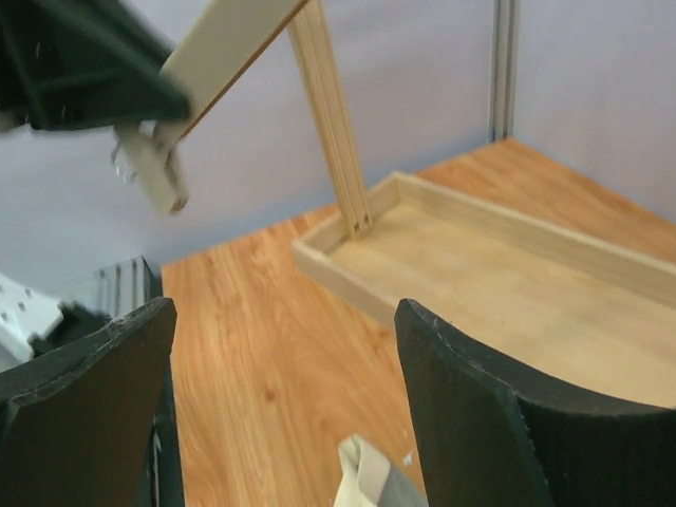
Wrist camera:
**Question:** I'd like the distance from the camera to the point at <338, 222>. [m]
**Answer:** 0.708 m

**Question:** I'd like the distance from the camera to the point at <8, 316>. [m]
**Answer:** 0.430 m

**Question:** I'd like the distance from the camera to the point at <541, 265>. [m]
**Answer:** 0.616 m

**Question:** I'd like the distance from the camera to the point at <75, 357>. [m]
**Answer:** 0.090 m

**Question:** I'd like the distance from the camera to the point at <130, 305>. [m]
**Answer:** 0.701 m

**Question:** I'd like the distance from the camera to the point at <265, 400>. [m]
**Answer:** 0.532 m

